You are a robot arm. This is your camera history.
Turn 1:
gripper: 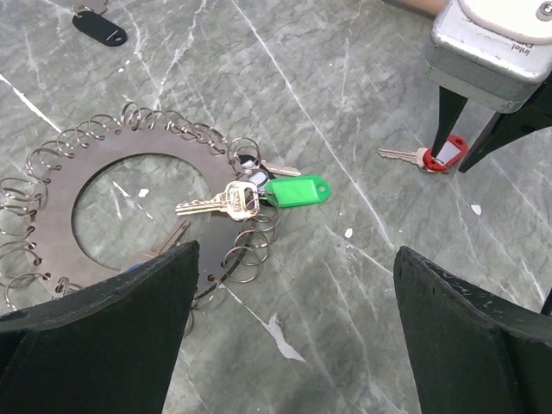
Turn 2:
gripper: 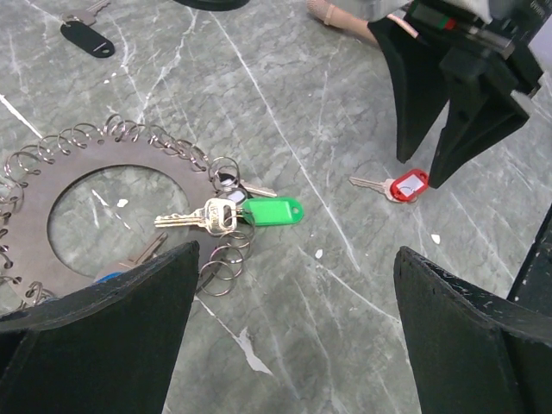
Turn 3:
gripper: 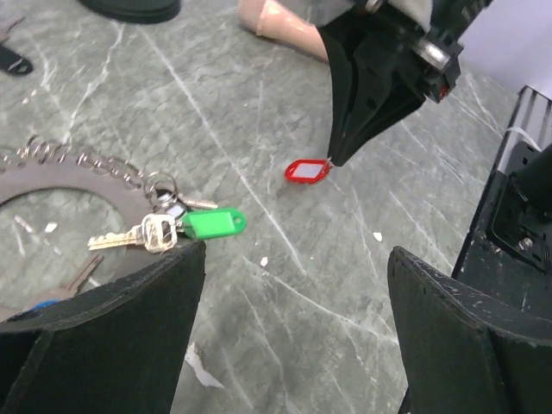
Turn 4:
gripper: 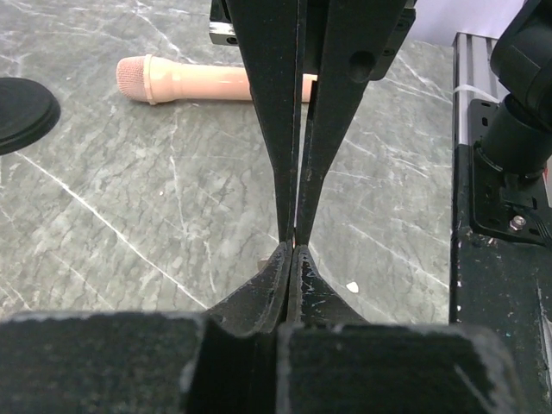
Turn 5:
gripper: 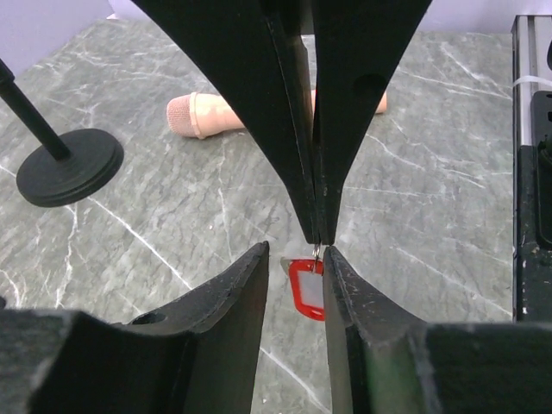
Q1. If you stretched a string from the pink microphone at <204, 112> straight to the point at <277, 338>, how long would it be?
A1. 24.5cm

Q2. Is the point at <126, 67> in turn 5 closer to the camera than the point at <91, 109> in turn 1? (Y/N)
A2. N

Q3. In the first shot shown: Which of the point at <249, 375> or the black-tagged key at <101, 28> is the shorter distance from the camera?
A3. The point at <249, 375>

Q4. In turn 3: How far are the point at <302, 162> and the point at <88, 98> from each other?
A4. 18.9cm

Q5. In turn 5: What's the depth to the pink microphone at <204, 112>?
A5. 39.7cm

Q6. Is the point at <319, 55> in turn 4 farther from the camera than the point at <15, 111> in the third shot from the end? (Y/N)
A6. N

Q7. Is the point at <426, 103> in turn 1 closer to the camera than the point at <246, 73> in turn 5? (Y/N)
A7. N

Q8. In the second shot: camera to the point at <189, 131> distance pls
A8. 31.3cm

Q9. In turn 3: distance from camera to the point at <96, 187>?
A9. 27.3cm

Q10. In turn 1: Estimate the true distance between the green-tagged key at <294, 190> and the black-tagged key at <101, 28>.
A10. 22.7cm

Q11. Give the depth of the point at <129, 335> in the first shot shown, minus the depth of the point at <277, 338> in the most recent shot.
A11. -17.0cm

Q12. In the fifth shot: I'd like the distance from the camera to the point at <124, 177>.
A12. 41.1cm

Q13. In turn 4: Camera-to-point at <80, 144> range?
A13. 37.2cm

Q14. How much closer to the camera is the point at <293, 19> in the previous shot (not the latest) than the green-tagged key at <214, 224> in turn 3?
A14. 18.1cm

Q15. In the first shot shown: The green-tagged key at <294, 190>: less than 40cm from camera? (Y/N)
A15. Y

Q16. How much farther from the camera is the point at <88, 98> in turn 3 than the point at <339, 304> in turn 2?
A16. 7.2cm

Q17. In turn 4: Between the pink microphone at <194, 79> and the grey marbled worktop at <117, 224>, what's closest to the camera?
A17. The grey marbled worktop

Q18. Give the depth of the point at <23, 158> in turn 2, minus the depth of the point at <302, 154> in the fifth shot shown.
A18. 16.5cm

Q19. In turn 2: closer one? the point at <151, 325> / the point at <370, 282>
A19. The point at <151, 325>

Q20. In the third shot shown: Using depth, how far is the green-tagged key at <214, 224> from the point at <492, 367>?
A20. 23.5cm

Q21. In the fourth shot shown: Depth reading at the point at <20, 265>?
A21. 28.7cm

